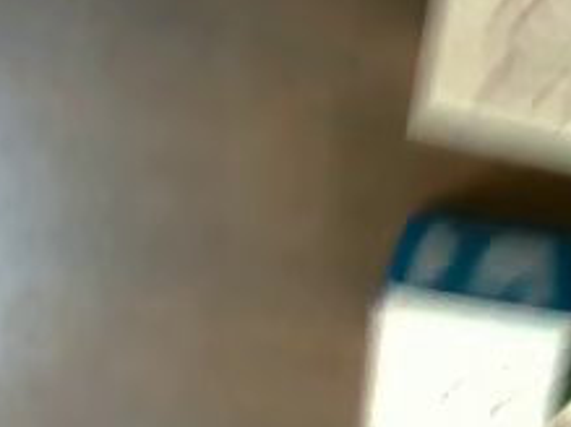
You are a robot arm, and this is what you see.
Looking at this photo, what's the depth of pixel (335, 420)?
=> Roughly 18.2 cm.
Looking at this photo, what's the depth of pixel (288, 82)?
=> Roughly 15.1 cm.
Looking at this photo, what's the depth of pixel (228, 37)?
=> Roughly 15.1 cm.
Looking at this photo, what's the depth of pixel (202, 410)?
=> Roughly 19.0 cm.
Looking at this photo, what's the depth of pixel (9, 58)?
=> Roughly 16.4 cm.
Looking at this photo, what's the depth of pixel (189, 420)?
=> Roughly 19.2 cm.
